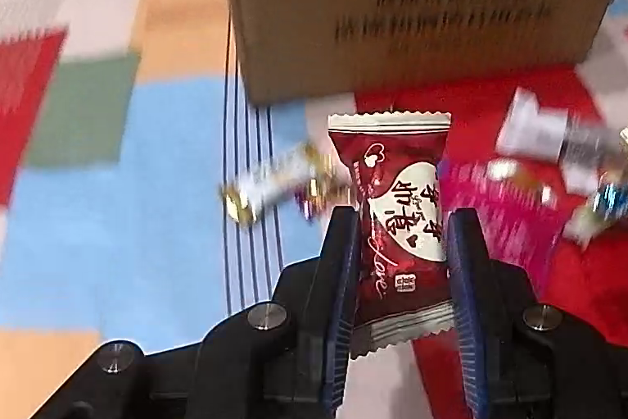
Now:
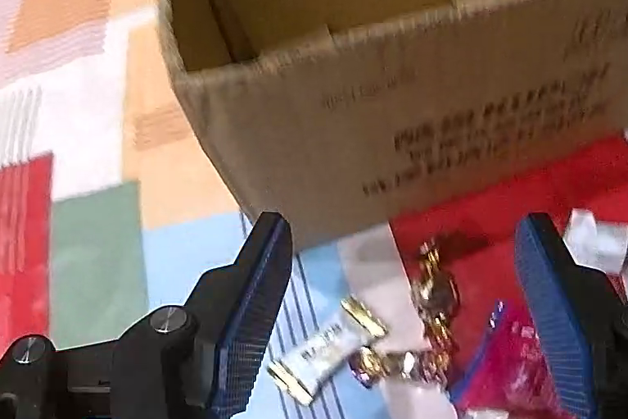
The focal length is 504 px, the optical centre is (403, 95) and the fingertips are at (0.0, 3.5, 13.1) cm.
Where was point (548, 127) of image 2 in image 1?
[497, 16]
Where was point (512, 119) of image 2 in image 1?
out of view
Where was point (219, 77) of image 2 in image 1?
out of view
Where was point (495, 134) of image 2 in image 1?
[450, 4]
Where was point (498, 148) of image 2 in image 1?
[452, 24]
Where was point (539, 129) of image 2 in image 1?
[489, 15]
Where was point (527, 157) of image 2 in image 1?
[480, 56]
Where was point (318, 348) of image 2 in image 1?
[268, 174]
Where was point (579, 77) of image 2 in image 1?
out of view
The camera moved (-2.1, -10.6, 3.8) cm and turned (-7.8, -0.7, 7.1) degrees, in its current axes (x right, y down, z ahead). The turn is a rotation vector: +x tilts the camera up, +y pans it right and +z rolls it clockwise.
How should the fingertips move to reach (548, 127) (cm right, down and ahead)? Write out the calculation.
In image 1: (497, 16)
Lens distortion: small
With the camera's turn undone = (497, 16) rotated by (7.8, 0.7, -7.1) degrees = (491, -68)
Parallax in y = -68 − 127 = -195 px
Pixels from centre = -68 − 95 = -163 px
Depth = (focal length × move down − pixels from centre × move ahead) / parallax = (504 × (-10.6) − (-163) × 3.8) / (-195) = (-5342.4 − (-619.4)) / (-195) = -4723 / (-195) = 24.2 cm
Right of the camera ≈ 7.2 cm
Down from the camera ≈ 1.6 cm
From the fingertips = (right, down, depth) − fingertips = (7.2, 1.6, 24.2) − (0.0, 3.5, 13.1) = (7.2, -1.9, 11.1) cm
Would the fingertips close on that exact spot? no
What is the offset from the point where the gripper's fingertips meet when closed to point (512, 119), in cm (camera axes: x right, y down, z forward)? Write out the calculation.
In image 1: out of view, so can't triangulate
Estimated depth ≈ 21.5 cm
Right of the camera ≈ 4.8 cm
Down from the camera ≈ 1.0 cm
From the fingertips = (right, down, depth) − fingertips = (4.8, 1.0, 21.5) − (0.0, 3.5, 13.1) = (4.8, -2.5, 8.4) cm
Would the fingertips close on that exact spot? no
